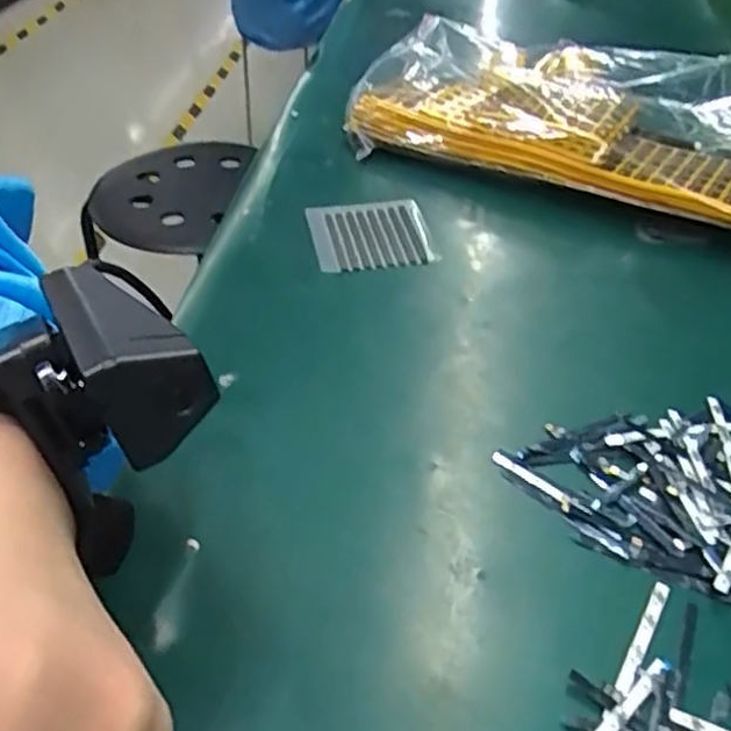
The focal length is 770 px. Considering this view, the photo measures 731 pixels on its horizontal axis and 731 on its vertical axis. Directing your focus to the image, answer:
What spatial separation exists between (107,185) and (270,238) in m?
0.854

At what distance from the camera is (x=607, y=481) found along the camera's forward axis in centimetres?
31.3

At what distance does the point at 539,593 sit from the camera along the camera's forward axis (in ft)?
0.894

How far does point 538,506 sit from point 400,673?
0.090 meters

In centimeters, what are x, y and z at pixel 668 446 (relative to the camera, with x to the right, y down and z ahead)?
(12.7, 3.4, 31.8)

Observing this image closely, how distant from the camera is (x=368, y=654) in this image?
10.13 inches

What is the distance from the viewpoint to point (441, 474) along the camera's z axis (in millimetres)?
317

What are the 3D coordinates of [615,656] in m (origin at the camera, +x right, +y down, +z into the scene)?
(0.084, 0.097, 0.250)

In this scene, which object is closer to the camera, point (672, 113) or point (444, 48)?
point (672, 113)

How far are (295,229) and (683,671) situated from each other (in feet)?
1.058

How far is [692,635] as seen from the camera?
0.855 feet

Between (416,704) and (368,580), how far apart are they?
4.9cm

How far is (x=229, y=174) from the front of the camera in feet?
3.908

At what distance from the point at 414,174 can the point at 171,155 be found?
77.7cm

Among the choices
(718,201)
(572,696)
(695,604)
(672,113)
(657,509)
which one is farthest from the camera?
(672,113)

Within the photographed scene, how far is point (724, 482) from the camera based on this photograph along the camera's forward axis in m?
0.307

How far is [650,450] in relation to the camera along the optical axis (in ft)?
1.047

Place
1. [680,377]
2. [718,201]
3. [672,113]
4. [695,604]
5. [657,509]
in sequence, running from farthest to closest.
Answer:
[672,113], [718,201], [680,377], [657,509], [695,604]

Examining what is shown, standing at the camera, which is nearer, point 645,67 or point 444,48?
point 645,67

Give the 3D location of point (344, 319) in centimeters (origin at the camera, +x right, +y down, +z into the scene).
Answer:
(-1.1, -2.4, 40.8)

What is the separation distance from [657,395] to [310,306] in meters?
0.182

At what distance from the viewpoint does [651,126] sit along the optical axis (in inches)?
20.27
